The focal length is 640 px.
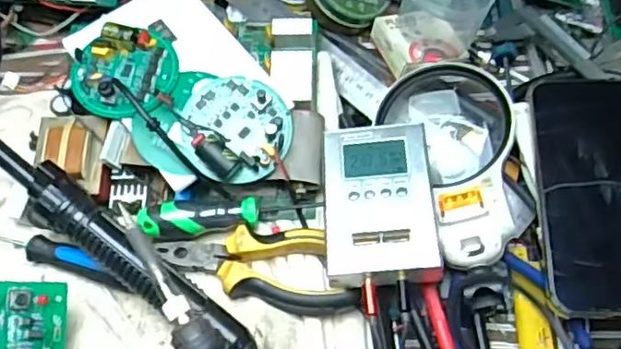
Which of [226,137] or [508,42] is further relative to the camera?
[508,42]

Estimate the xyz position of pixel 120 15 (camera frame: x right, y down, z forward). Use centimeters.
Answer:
(-13.5, -11.3, 45.8)

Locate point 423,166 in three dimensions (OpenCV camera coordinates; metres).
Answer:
(0.071, -0.005, 0.399)

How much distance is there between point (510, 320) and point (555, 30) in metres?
0.222

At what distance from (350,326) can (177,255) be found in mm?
121

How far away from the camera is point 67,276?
427 millimetres

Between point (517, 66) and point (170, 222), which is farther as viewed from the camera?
point (517, 66)

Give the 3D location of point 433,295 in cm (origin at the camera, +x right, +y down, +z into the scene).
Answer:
(7.7, 7.6, 39.9)

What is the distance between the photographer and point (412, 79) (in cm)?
46.1

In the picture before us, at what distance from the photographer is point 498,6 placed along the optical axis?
0.503 meters

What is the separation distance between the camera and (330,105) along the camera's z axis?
18.05 inches

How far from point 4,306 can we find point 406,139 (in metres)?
0.262

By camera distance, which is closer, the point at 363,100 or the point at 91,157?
the point at 91,157

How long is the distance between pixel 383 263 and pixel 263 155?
0.342ft

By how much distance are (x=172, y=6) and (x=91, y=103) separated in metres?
0.095

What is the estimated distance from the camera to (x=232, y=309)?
409 millimetres

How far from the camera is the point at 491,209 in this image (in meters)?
0.397

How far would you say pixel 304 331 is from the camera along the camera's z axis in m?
0.395

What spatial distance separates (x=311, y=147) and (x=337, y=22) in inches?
5.04

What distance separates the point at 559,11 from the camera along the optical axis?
0.502 metres

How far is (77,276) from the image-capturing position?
1.397 ft
